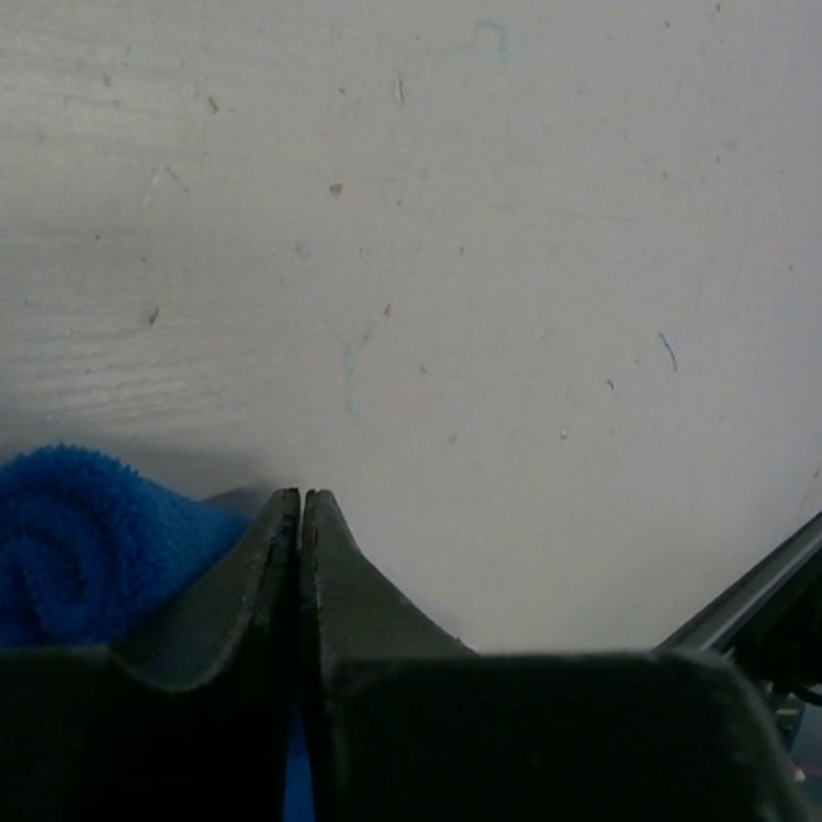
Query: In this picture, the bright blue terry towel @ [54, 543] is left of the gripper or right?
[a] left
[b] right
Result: a
